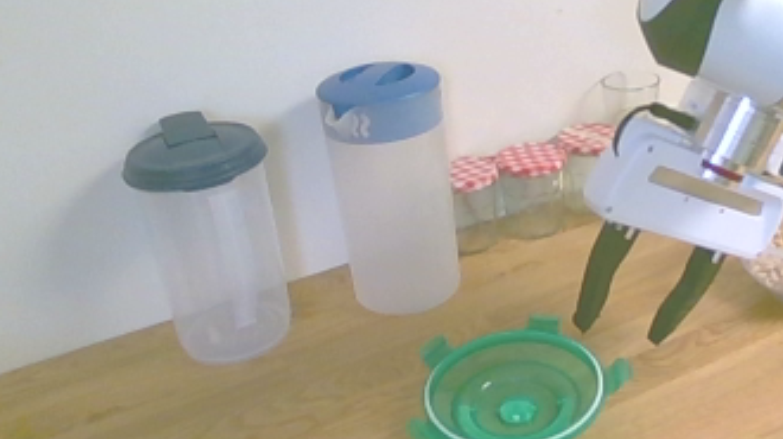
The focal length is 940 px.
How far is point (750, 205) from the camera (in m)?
0.801
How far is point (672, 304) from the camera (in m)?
0.825
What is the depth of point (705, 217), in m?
0.776
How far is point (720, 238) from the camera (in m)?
0.795
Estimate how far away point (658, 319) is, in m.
0.834
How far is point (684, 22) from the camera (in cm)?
61.5
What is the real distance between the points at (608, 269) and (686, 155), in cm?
11.2
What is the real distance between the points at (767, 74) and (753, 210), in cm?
20.0
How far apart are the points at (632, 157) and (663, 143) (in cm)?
2.8
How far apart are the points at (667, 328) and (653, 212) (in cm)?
13.3
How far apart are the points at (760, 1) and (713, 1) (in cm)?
3.6
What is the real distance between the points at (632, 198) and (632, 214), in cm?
1.5
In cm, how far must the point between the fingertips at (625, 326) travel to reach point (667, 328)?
4.2
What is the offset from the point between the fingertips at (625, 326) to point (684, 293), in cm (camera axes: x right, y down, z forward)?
5.3, -2.7, 1.0
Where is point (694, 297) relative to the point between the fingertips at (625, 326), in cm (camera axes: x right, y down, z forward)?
6.1, -2.3, 1.2
